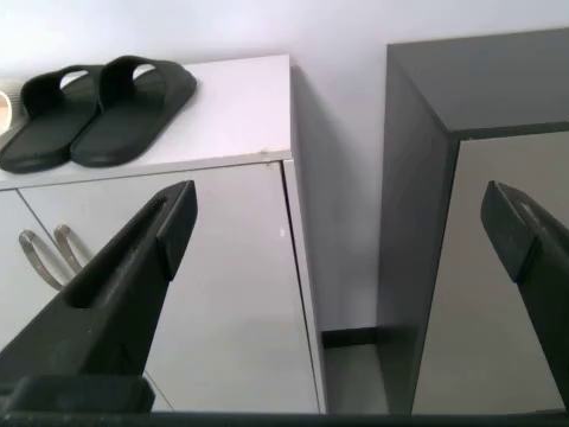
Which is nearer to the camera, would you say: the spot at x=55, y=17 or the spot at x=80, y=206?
The spot at x=80, y=206, it seems.
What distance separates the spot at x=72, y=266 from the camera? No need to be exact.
Depth: 54 cm.
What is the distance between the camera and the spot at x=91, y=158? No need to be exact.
Roughly 43 cm from the viewpoint.
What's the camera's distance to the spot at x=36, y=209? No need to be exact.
The depth is 48 cm.
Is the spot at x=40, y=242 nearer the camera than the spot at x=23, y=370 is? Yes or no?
No.
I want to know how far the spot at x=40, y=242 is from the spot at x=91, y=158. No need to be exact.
It's about 17 cm.
